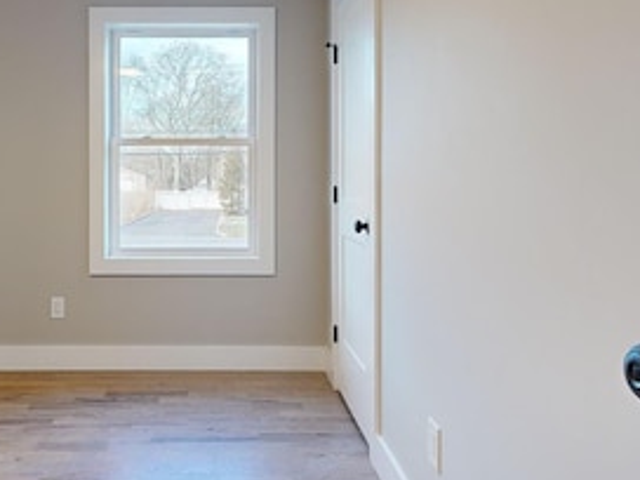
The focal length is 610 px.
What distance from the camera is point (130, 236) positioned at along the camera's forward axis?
3.46 m

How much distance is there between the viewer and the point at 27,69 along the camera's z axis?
317 centimetres

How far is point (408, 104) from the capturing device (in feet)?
6.32

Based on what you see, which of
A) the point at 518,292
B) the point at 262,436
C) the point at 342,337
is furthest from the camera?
the point at 342,337

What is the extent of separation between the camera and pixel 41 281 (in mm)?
3318

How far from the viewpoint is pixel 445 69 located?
162 cm

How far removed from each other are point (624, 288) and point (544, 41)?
1.52 feet

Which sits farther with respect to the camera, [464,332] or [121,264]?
[121,264]

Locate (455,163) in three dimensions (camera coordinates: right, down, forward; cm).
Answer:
(32, -20, 158)

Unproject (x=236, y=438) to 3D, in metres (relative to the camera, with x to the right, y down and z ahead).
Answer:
(-0.37, 0.82, 2.62)

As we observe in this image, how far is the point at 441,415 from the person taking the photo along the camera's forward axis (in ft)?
5.81

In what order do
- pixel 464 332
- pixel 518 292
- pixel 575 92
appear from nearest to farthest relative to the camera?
1. pixel 575 92
2. pixel 518 292
3. pixel 464 332

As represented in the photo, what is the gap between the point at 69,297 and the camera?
11.0 feet

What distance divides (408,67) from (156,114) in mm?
1927

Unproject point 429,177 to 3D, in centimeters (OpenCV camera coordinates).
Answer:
(29, -18, 177)

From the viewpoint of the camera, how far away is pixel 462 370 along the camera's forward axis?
63.6 inches

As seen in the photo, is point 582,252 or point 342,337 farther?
point 342,337

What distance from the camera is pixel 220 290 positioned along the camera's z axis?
11.4 feet

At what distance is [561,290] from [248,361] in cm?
256

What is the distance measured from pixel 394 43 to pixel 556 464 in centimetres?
137

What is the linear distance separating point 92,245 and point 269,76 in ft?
4.54

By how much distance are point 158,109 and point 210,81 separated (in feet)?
1.13

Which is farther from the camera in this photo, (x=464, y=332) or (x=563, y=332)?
(x=464, y=332)
